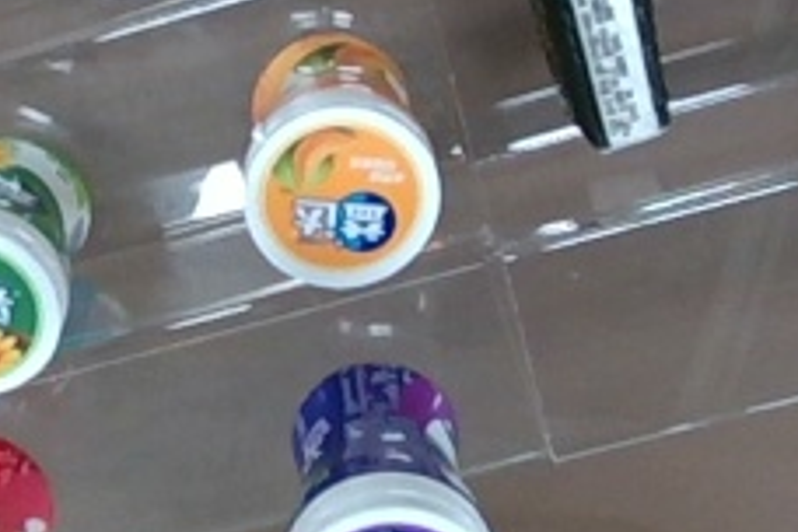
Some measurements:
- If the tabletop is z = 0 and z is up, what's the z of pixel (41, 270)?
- ~16.8 cm
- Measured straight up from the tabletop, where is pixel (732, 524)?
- ~0.0 cm
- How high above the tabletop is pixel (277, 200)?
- ~17.0 cm
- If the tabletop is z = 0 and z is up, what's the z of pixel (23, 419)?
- ~14.6 cm
